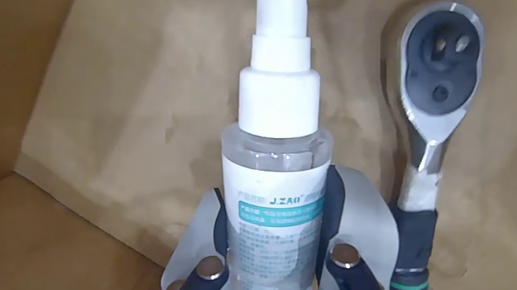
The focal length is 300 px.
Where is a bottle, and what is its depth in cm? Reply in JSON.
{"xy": [277, 153], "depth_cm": 9.1}
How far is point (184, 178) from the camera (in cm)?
15.7
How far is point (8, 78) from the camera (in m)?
0.115
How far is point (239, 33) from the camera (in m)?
0.124
